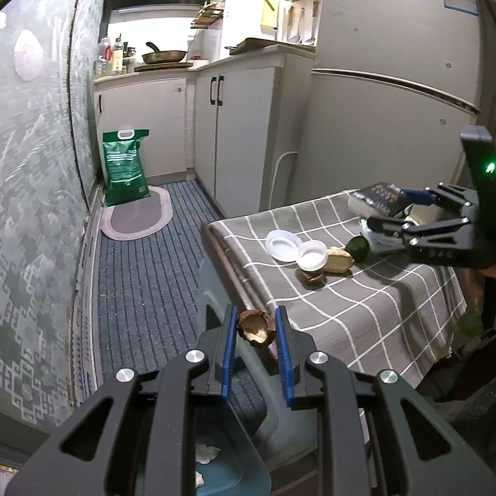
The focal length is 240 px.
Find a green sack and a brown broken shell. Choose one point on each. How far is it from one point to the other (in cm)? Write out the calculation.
Green sack: pixel (124, 168), depth ≈ 107.9 cm
Brown broken shell: pixel (256, 331), depth ≈ 12.0 cm
Offset across the image ≈ 87.4 cm
Depth offset = 107.9 − 12.0 = 95.9 cm
Total distance = √(offset across the image² + depth offset²) = √(87.4² + 95.9²) = 129.8 cm
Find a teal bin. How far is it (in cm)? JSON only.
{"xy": [234, 450], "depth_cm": 38.0}
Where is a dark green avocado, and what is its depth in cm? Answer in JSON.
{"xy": [357, 246], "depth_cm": 24.2}
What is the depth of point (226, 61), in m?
0.66
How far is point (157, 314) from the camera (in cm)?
67.0
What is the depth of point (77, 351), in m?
0.42
